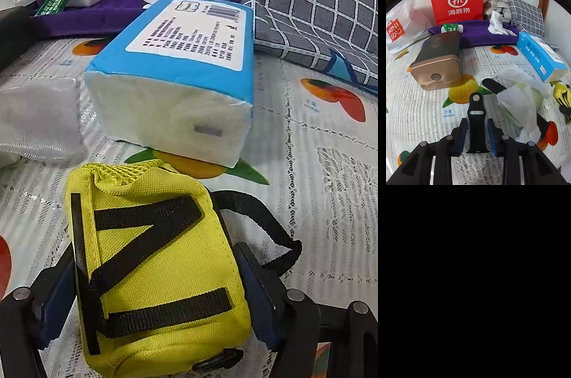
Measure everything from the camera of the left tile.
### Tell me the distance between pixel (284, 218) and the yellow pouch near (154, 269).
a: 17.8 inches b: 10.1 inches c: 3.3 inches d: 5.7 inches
c

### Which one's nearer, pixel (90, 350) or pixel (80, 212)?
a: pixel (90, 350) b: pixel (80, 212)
a

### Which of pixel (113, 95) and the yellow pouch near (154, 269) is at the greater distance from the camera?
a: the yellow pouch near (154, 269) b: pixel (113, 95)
b

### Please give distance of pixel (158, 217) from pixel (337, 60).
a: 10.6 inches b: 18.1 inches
a

